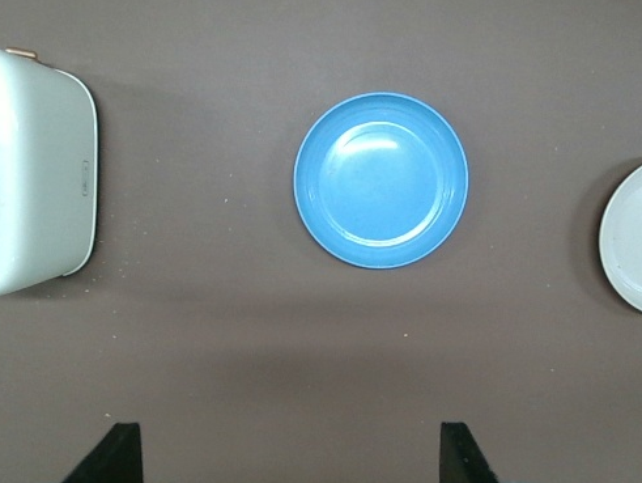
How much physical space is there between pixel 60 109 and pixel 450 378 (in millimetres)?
531

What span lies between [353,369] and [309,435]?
101 millimetres

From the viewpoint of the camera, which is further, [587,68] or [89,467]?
[587,68]

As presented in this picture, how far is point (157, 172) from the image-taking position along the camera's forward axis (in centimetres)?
59.2

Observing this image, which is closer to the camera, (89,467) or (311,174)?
(89,467)

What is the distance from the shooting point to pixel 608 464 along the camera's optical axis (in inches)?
25.52

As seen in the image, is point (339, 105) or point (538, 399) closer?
point (339, 105)

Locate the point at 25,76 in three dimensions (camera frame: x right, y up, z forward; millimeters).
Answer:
(-261, 146, 446)

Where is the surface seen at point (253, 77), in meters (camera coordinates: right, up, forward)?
(-0.078, 0.188, 0.582)

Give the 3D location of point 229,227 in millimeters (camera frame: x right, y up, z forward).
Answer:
(-108, 17, 602)

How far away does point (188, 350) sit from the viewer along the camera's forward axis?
618mm

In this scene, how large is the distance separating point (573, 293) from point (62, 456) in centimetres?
66.7

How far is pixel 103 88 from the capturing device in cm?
57.9

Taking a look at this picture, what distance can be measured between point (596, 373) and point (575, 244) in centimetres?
16.9

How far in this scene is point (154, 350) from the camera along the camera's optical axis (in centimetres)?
61.8

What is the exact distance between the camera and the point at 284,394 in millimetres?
628

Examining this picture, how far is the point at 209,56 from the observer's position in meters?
0.58

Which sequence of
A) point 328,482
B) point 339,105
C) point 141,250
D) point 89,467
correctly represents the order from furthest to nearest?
point 328,482, point 141,250, point 339,105, point 89,467

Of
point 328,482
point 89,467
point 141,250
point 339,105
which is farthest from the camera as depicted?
point 328,482

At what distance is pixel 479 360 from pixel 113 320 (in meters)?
0.45

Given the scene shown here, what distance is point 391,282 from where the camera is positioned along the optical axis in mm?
614

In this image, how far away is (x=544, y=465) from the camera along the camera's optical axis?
64.7cm

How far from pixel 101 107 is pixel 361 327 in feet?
1.31
